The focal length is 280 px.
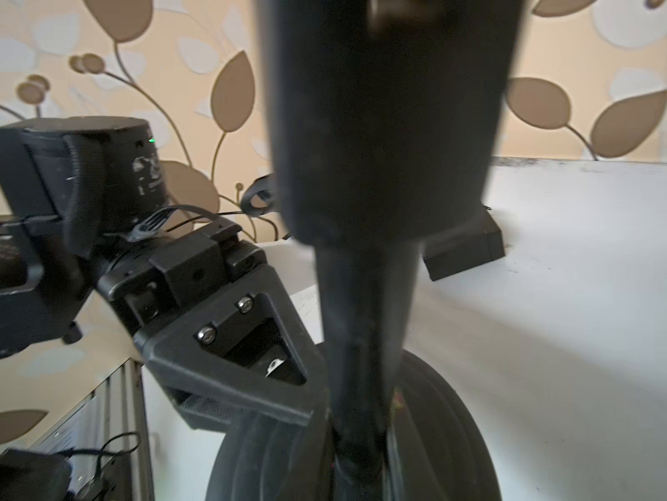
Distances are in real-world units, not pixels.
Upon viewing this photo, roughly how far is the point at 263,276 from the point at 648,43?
0.487m

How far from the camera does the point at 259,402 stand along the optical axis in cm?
11.7

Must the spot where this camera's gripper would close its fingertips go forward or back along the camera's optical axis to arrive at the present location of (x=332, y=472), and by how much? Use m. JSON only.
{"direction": "back", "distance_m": 0.032}

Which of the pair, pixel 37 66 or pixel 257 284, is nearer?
pixel 257 284

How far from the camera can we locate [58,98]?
467 millimetres

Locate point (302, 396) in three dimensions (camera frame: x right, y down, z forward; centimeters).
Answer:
(-1.2, 5.6, 11.8)

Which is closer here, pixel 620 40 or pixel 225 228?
pixel 225 228

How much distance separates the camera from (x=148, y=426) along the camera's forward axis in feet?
1.489

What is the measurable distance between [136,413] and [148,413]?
2.2 cm

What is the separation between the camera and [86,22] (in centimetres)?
46.1

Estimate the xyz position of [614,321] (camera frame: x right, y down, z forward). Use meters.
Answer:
(0.269, 0.063, 0.248)

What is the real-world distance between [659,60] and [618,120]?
7.2 cm

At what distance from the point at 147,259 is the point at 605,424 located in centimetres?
34.0

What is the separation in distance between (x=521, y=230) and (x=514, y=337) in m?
0.154

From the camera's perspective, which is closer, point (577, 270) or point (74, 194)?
point (74, 194)

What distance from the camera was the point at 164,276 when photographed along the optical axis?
0.145 metres

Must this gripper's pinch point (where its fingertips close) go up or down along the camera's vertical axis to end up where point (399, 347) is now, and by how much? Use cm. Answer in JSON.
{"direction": "up", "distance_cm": 3.0}

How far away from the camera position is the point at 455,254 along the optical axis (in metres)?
0.350

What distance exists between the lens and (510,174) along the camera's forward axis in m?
0.452

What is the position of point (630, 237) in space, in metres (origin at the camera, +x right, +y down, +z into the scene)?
(0.336, -0.013, 0.291)

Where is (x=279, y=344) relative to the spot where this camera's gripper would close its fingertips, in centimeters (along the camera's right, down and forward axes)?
(-3.6, -0.2, 5.8)

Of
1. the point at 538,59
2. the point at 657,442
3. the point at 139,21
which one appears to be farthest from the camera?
the point at 139,21

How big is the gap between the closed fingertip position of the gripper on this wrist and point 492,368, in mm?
244

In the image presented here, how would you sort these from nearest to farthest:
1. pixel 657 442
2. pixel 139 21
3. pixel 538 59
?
1. pixel 657 442
2. pixel 538 59
3. pixel 139 21

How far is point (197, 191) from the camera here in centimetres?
60.0

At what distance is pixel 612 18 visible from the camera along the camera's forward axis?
0.990ft

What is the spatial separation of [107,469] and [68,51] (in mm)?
577
